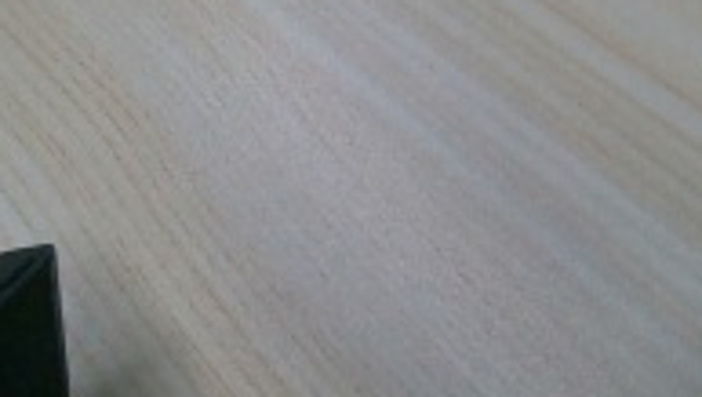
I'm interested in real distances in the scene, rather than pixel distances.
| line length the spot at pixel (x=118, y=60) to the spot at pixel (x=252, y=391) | 5.7 cm |
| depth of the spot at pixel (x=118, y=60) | 12.3 cm |
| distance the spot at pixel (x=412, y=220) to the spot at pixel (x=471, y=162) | 1.3 cm |
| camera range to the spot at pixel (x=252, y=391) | 9.8 cm |
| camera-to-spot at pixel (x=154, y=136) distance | 11.6 cm |
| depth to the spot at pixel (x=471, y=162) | 11.4 cm |
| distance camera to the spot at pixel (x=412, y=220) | 10.9 cm |
